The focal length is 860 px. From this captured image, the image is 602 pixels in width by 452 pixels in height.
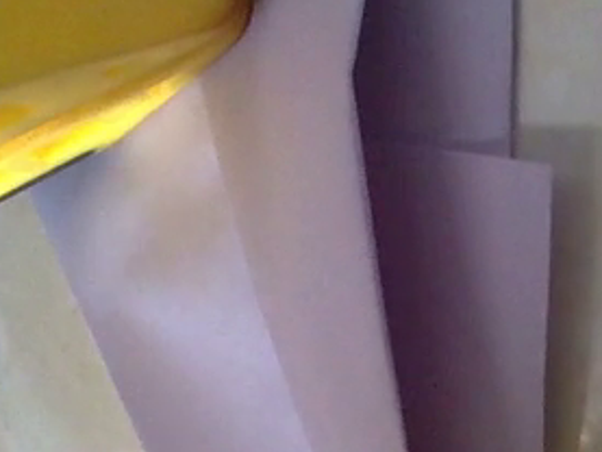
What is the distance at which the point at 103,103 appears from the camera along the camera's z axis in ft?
0.309

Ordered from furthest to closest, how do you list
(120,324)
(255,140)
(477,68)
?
1. (120,324)
2. (255,140)
3. (477,68)

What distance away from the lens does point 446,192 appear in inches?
3.08

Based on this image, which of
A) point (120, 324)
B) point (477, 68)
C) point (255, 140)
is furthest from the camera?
point (120, 324)

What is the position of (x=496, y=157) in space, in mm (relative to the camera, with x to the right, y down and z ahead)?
(17, -6, 75)

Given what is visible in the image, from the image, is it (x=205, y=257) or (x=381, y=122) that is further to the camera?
(x=205, y=257)

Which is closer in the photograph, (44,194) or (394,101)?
(394,101)

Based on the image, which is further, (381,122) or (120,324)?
(120,324)

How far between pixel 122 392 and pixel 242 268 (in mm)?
40

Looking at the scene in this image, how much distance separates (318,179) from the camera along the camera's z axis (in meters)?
0.089

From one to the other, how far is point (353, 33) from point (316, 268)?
0.079ft

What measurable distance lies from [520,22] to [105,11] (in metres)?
0.036

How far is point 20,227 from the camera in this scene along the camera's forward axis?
0.500ft

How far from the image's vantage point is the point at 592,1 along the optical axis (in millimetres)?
67

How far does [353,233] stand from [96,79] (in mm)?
28

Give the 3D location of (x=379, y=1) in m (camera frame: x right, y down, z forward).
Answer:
(0.008, -0.021, 0.083)

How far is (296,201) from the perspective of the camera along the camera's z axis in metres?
0.092

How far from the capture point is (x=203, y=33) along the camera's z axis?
3.43 inches

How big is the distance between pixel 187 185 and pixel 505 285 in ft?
0.155

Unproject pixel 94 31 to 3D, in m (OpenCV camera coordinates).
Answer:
(-0.018, -0.017, 0.079)

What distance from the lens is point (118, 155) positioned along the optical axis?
0.121 meters

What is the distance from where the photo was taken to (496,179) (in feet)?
0.245
